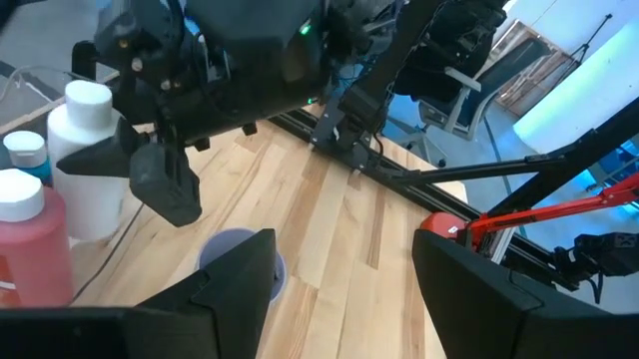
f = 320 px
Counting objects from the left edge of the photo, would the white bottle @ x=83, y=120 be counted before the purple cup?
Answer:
Yes.
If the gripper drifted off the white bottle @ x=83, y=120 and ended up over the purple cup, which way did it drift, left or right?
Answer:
Right.
